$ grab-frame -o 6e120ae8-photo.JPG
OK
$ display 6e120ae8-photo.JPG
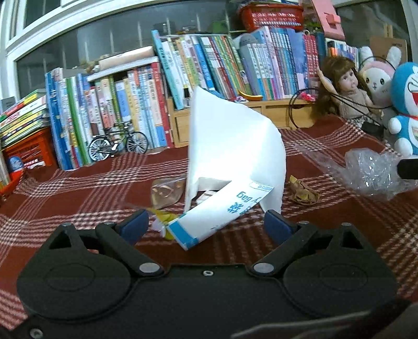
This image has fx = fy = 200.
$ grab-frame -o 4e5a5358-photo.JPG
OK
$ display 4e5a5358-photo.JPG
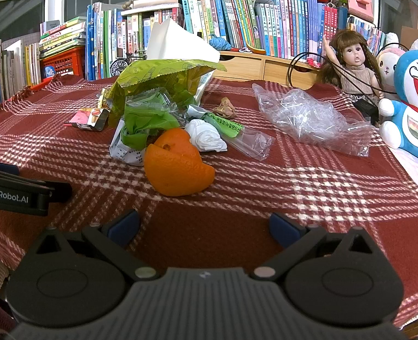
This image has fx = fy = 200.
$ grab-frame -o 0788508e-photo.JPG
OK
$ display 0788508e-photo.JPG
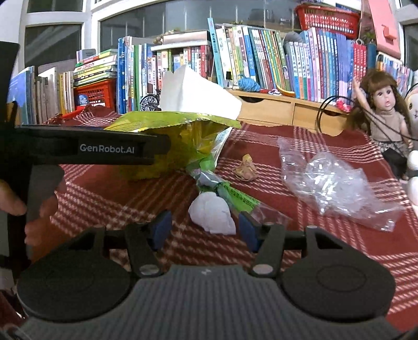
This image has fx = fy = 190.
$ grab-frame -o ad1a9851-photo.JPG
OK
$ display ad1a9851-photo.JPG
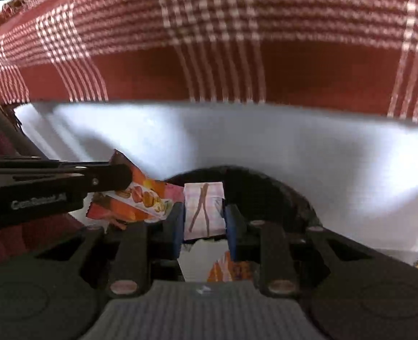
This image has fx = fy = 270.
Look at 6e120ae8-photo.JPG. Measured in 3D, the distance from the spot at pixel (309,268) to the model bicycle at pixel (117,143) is 53.3 centimeters.
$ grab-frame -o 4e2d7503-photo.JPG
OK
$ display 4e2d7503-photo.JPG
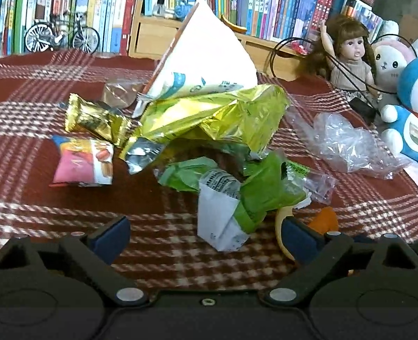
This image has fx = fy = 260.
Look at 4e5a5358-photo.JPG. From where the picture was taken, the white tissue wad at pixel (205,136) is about 21.3 centimeters away.
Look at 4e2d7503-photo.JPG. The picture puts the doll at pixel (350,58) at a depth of 51.8 centimeters.
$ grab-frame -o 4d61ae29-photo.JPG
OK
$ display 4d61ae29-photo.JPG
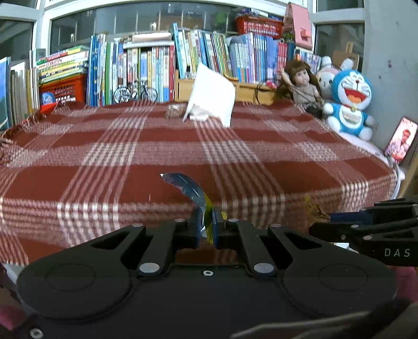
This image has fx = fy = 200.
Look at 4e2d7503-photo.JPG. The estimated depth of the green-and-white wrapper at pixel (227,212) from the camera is 17.0 centimeters.
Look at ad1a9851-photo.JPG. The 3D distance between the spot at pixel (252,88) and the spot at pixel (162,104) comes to 19.0 centimeters.
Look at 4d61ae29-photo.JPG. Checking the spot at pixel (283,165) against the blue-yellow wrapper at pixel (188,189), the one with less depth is the blue-yellow wrapper at pixel (188,189).
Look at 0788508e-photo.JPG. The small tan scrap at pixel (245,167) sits 27.5 centimeters from the camera.
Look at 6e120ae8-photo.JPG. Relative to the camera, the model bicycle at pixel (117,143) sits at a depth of 49.4 centimeters.
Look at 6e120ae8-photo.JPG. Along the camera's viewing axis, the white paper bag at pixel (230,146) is 22.8 centimeters out.
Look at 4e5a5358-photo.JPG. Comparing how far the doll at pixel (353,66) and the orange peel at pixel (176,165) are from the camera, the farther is the doll.
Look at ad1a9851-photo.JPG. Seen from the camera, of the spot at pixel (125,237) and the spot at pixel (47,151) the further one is the spot at pixel (47,151).
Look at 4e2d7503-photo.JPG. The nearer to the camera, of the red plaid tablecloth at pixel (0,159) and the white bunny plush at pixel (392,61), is the red plaid tablecloth.
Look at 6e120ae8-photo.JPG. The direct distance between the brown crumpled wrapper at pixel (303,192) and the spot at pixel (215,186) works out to 11.6 centimeters.
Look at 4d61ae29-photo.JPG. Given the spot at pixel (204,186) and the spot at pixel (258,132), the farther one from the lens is the spot at pixel (258,132).
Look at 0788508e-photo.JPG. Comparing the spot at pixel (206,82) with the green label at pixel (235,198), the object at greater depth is the spot at pixel (206,82).
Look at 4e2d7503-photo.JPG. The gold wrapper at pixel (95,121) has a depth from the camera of 23.7 centimeters.
